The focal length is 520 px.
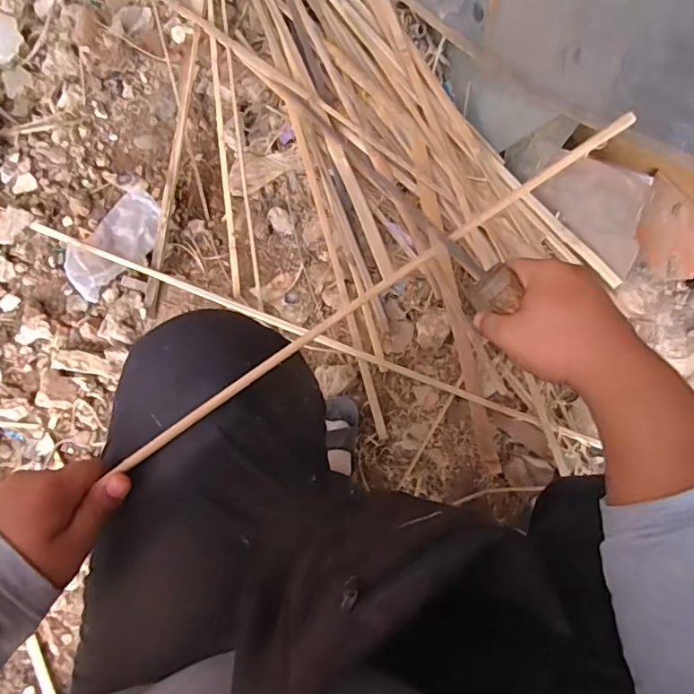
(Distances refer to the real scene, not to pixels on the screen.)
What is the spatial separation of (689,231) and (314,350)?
1.895 feet

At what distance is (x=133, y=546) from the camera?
1.266 ft

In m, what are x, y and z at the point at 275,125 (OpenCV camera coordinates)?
(-0.131, -0.408, 0.947)

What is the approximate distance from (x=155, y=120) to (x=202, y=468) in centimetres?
86.6

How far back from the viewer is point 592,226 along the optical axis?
77.7 cm

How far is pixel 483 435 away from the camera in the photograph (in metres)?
0.75

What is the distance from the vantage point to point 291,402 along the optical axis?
42.8 cm

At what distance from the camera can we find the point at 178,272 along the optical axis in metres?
0.89

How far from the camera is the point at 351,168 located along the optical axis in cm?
87.2

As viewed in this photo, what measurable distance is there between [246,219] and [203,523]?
0.65 m

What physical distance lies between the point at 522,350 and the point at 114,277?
2.398 feet

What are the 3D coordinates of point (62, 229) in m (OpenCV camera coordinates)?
(-0.518, -0.213, 0.938)

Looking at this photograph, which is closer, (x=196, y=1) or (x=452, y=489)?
(x=452, y=489)

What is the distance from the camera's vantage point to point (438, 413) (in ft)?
2.56

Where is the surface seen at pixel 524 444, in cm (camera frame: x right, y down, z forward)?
(26.7, 14.7, 77.9)

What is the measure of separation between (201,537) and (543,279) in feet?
1.04

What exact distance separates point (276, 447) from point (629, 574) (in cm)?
25.5

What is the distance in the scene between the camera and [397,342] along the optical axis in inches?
32.44

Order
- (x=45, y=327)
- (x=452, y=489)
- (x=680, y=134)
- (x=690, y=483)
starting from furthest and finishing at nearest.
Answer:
(x=45, y=327), (x=452, y=489), (x=680, y=134), (x=690, y=483)

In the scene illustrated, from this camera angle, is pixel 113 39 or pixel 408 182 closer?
pixel 408 182

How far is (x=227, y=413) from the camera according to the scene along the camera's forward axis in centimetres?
39.5

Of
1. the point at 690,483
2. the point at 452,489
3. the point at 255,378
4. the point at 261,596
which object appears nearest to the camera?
the point at 690,483
